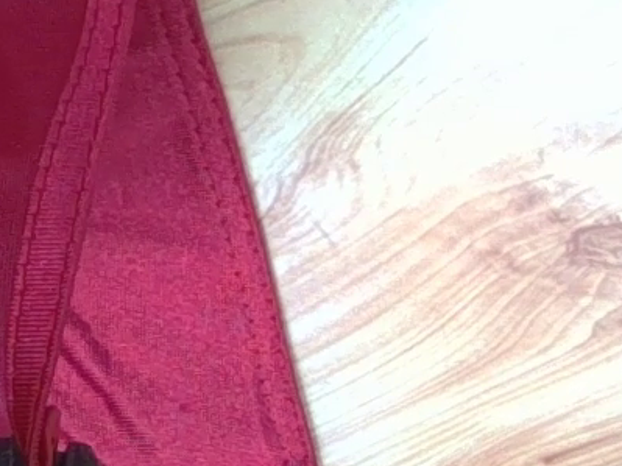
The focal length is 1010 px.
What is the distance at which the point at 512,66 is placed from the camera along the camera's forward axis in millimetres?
182

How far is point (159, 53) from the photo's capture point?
179 mm

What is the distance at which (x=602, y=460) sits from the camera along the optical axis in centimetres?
22.0

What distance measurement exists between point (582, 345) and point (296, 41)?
80 mm

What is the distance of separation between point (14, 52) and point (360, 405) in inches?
3.95

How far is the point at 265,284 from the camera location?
0.661 ft

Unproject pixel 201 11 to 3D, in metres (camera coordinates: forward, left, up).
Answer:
(0.177, 0.019, 0.037)

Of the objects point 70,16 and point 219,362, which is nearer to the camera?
point 70,16

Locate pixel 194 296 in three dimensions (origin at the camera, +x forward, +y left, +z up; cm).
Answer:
(20.1, 2.3, -1.3)

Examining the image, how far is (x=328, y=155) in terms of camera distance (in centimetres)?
18.9

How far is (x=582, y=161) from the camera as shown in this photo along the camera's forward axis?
0.19 meters

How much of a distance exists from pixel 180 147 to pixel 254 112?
1.5 cm

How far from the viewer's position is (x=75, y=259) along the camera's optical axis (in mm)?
192

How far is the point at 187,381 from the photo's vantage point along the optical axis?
8.28 inches

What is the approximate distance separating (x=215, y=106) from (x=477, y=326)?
0.07 meters

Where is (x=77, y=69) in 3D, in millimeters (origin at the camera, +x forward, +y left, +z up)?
(178, 41, 29)

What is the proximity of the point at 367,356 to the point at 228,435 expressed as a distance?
3.5cm

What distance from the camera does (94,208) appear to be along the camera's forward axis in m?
0.19

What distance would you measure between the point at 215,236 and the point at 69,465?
7.8 centimetres
